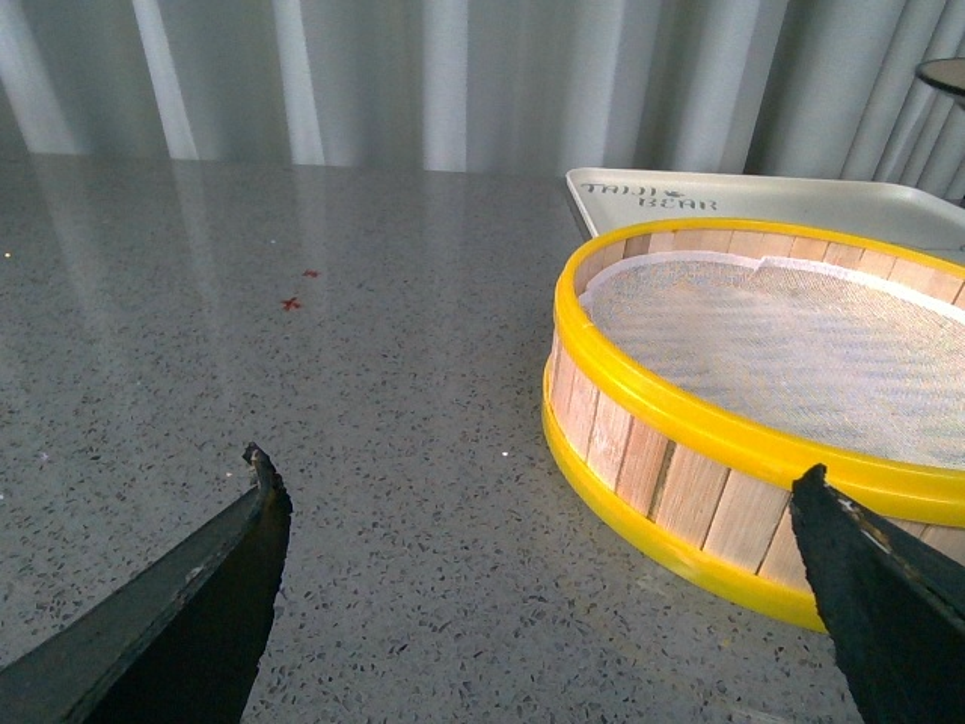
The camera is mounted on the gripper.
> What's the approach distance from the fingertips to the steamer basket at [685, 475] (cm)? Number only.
7.3
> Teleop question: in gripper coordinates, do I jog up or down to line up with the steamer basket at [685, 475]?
down
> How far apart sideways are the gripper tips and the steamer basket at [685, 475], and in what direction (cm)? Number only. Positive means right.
+5.7
